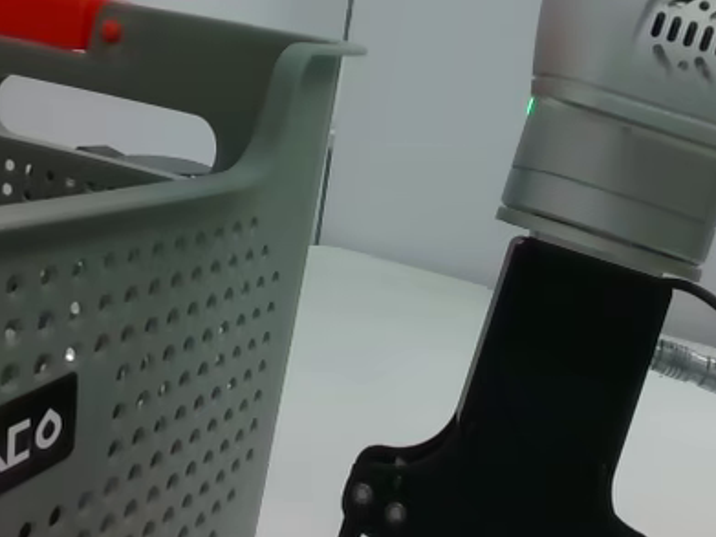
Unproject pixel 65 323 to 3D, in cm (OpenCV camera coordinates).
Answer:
(-6.6, 1.2, 25.4)

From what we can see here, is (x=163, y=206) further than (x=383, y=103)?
No

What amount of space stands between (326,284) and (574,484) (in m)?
0.552

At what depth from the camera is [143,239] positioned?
274 mm

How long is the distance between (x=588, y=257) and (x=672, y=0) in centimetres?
5.7

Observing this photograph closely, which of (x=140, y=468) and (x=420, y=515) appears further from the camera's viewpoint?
(x=140, y=468)

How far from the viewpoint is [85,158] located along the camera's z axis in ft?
1.454

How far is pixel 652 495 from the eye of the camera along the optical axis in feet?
1.737

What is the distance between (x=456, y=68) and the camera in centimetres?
86.1

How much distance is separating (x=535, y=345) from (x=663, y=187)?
45 mm

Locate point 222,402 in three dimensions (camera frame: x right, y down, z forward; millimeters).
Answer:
(-41, 40, 337)

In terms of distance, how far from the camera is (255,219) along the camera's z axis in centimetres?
32.8

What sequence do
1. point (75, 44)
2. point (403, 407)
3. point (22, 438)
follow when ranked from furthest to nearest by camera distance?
point (403, 407) > point (75, 44) > point (22, 438)

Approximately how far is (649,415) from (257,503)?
315mm

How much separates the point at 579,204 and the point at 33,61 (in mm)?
284

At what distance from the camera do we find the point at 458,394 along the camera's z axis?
2.034 feet

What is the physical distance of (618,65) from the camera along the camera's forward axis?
222 mm

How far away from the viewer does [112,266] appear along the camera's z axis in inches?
10.48

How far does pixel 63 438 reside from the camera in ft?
0.870

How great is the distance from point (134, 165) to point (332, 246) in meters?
0.488

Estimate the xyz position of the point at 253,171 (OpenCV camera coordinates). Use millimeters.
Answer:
(-29, -27, 308)

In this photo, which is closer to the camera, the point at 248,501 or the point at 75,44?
the point at 248,501

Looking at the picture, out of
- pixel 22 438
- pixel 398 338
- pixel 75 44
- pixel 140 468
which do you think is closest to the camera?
pixel 22 438
